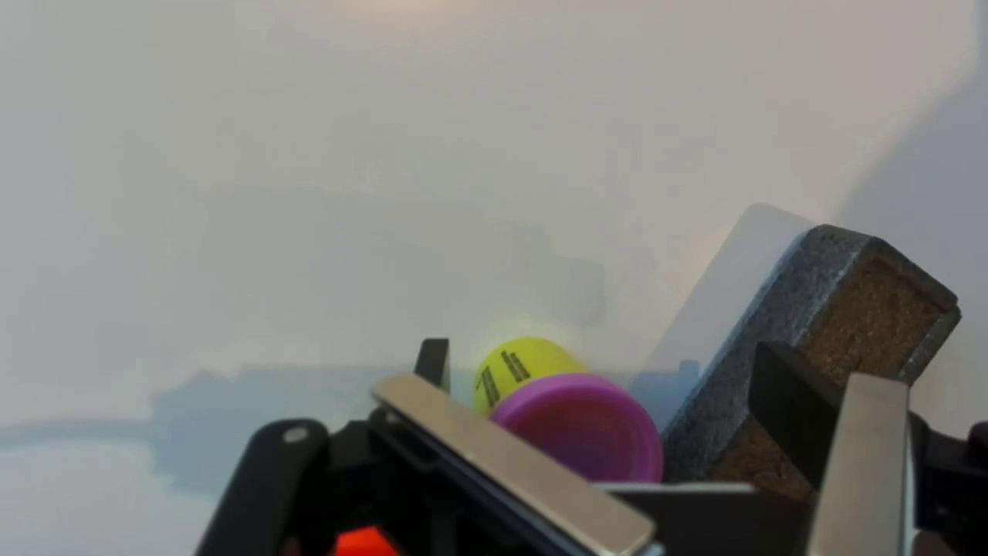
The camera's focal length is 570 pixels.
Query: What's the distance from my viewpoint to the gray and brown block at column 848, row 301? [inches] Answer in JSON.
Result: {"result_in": 7.0}
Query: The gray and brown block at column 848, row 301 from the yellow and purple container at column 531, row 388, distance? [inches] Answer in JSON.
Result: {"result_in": 4.2}
